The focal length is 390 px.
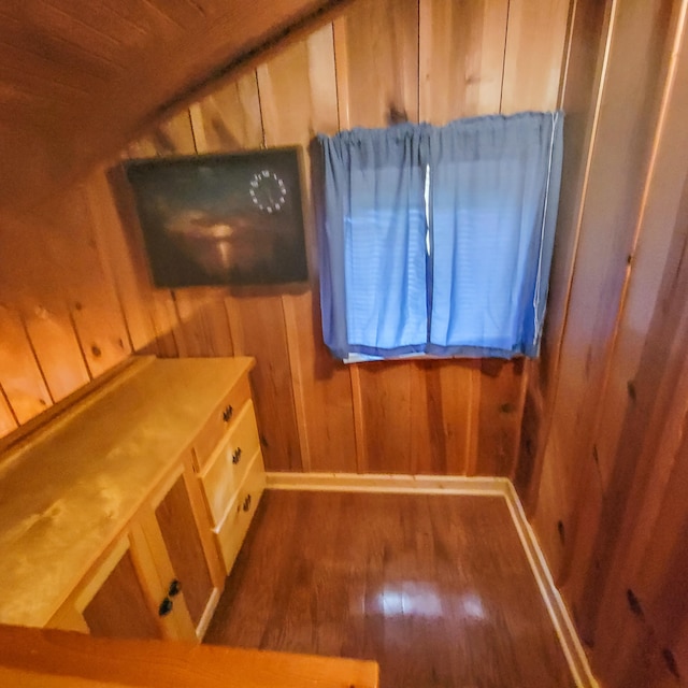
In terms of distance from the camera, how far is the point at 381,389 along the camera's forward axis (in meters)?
1.85

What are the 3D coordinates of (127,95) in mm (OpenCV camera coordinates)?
(-697, -800, 1269)

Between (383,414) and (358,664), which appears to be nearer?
(358,664)

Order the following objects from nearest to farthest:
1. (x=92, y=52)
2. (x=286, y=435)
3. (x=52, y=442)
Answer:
(x=92, y=52) < (x=52, y=442) < (x=286, y=435)

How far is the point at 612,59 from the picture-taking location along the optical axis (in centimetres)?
109

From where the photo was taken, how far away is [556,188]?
4.48 ft

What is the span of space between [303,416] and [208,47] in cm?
149

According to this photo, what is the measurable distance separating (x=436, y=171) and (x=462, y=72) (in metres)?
0.33

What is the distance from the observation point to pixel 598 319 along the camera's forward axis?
114cm

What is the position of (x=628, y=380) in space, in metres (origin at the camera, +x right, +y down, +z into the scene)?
(0.72, 0.09, 0.99)

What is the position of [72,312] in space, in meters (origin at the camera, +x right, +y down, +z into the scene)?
(-1.04, -0.12, 1.51)

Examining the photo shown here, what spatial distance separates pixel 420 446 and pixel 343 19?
5.75 feet

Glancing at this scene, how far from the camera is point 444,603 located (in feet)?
4.86

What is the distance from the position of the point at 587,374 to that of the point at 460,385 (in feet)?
2.08

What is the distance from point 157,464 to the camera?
1102 millimetres

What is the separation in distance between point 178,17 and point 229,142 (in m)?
0.50

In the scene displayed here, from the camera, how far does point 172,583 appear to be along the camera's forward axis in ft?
3.73

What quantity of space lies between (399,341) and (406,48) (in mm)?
1046

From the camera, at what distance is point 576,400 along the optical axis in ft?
4.20

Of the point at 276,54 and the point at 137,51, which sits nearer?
the point at 137,51

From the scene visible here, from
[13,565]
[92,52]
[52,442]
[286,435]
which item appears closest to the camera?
[13,565]

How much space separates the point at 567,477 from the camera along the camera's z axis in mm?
1356
